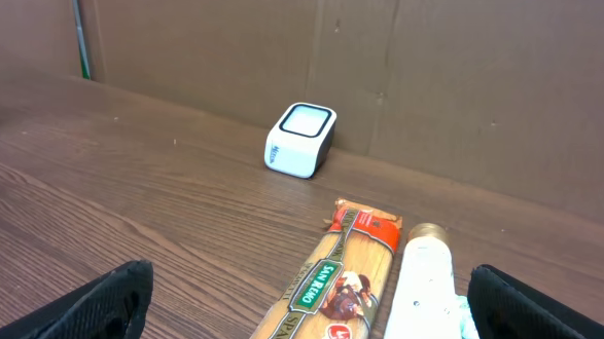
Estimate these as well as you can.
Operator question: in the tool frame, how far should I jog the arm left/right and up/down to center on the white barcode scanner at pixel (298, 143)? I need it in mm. left by 22 mm; down by 128 mm
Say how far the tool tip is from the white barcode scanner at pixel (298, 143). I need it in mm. 438 mm
